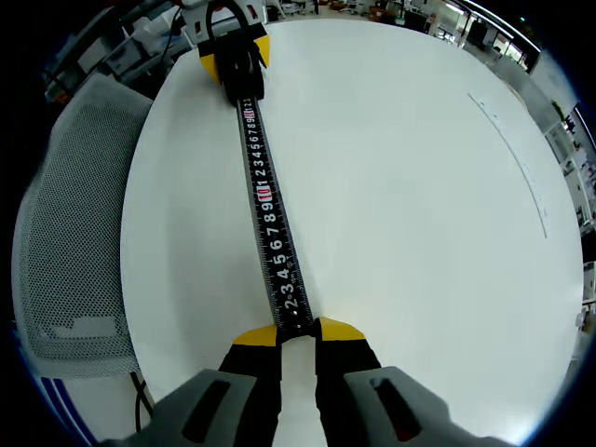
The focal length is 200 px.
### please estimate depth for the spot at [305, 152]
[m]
0.16

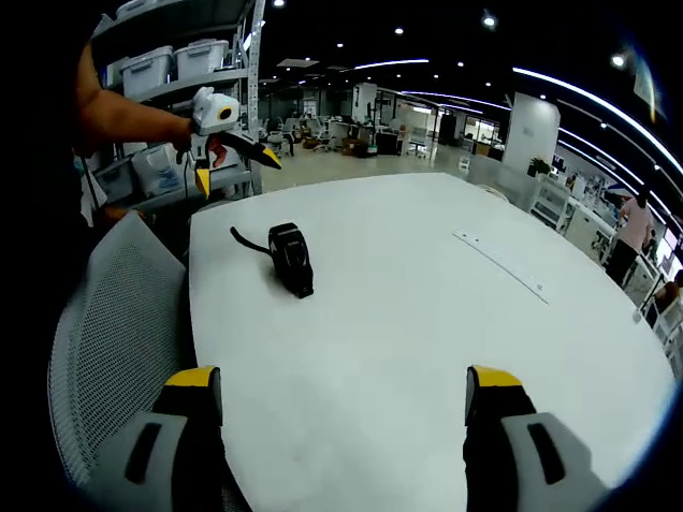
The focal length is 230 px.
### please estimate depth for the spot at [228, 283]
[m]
0.34

